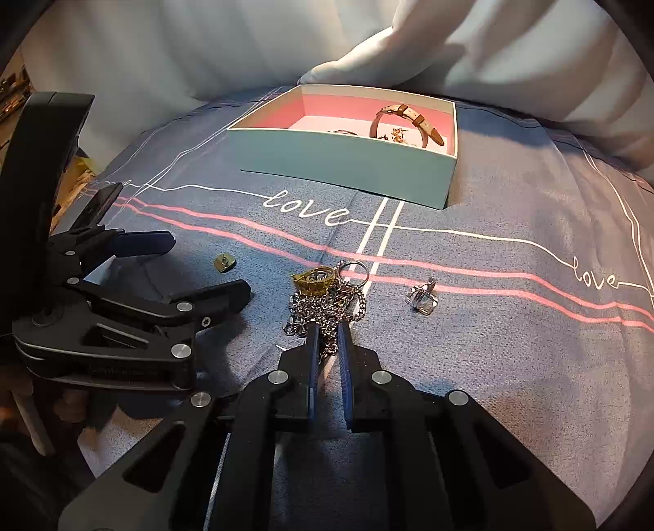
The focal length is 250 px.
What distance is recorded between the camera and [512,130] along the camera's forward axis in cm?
24.3

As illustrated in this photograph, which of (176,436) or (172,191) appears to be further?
(172,191)

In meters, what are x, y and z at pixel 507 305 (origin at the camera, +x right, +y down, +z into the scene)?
(0.102, 0.023, 0.114)

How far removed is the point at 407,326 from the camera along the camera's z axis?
0.122 m

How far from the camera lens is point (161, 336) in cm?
7.4

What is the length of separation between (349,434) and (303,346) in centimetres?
4.4

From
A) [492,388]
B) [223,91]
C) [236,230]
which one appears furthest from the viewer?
[223,91]

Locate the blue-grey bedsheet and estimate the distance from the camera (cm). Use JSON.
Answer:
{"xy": [511, 347], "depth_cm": 9.9}

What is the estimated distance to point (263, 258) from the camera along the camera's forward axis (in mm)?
161

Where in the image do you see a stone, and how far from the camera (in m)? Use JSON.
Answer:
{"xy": [423, 297], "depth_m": 0.131}

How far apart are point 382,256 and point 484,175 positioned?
0.473 feet

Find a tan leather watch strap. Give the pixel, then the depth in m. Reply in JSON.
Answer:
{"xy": [404, 116], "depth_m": 0.176}

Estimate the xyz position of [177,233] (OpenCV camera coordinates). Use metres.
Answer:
(-0.127, -0.026, 0.187)

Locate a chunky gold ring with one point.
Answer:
(312, 280)

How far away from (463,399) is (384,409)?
0.026 m

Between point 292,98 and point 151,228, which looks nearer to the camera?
point 151,228

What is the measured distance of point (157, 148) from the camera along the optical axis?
38.2 centimetres

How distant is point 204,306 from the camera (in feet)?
0.348

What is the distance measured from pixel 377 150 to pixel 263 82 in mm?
498

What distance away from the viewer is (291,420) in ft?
0.206

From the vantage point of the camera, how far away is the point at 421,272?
14.2 centimetres
